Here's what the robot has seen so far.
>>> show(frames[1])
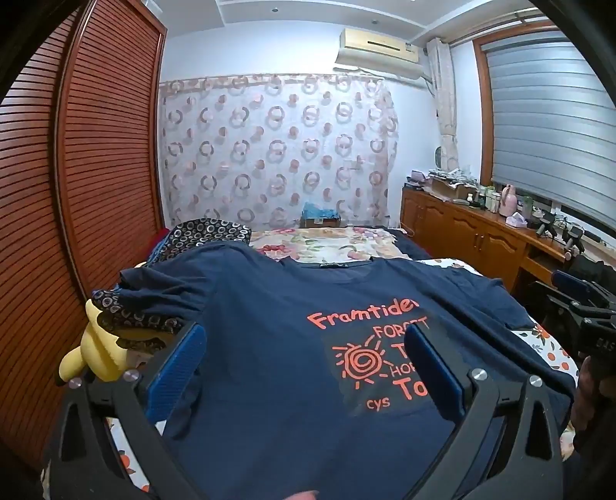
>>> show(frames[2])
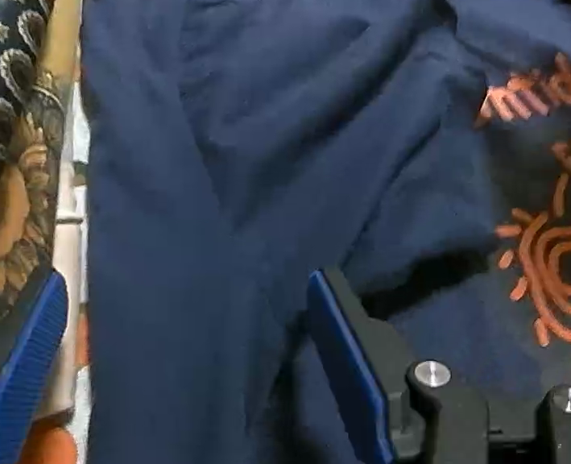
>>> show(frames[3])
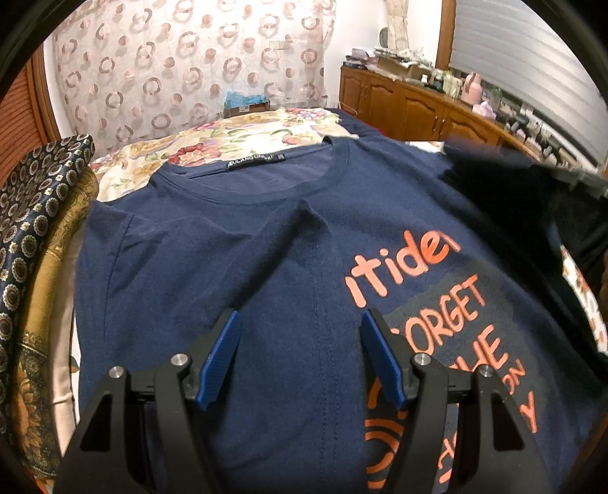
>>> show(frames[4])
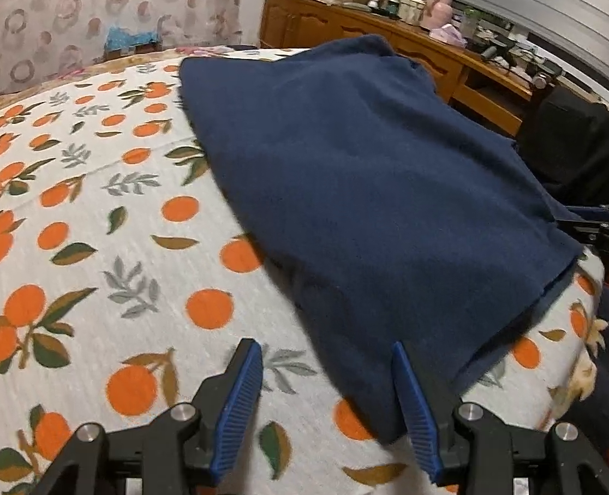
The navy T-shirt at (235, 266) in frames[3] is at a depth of 138 mm.
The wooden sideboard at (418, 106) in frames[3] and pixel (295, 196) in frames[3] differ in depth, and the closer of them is pixel (295, 196) in frames[3].
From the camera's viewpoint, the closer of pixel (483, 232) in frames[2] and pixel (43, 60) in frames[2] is pixel (43, 60) in frames[2].
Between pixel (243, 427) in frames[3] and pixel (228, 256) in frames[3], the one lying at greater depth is pixel (228, 256) in frames[3].
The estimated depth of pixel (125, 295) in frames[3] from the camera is 119 mm.
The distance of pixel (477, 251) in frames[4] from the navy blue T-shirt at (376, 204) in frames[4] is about 59 mm.
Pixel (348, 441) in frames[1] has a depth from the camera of 168 mm.
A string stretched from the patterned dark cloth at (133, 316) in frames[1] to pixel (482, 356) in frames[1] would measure 464 mm.
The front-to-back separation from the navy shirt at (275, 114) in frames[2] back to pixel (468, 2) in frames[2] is 91 mm.
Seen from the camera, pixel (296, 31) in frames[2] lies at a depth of 225 mm.
